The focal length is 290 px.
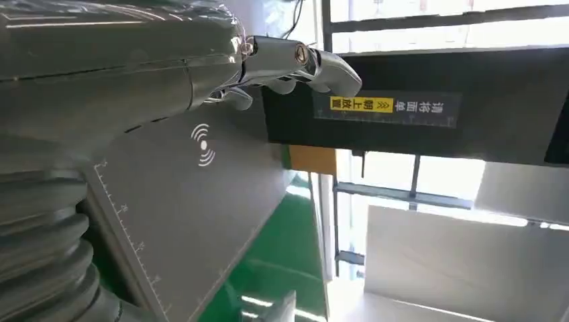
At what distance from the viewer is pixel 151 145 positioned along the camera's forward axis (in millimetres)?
297

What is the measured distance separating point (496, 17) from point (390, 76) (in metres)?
2.748

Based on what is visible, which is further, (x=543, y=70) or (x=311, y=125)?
(x=311, y=125)

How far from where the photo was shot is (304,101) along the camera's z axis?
0.464 metres

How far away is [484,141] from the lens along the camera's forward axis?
1.252 feet

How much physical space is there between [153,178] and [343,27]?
3077mm

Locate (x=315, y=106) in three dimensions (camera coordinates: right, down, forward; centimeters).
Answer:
(4.2, -9.0, 46.0)

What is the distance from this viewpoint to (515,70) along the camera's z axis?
1.102 ft

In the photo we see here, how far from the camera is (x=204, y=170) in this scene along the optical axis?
1.251 ft

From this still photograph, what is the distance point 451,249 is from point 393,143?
10.424ft

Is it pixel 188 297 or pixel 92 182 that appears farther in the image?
pixel 188 297

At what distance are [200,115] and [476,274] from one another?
3.596m

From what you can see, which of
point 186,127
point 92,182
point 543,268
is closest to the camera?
point 92,182

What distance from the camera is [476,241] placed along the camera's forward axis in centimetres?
286.6

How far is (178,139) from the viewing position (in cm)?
33.4

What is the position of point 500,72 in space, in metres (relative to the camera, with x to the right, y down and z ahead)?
(0.255, -0.109, 0.343)

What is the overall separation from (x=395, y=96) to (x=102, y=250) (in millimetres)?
392

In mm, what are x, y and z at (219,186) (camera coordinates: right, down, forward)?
(-101, 34, 415)

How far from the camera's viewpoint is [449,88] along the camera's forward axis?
1.221 feet

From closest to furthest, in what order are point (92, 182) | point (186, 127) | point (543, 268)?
point (92, 182), point (186, 127), point (543, 268)

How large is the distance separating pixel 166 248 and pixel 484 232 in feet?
10.708

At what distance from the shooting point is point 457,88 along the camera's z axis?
368mm

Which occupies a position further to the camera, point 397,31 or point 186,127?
point 397,31
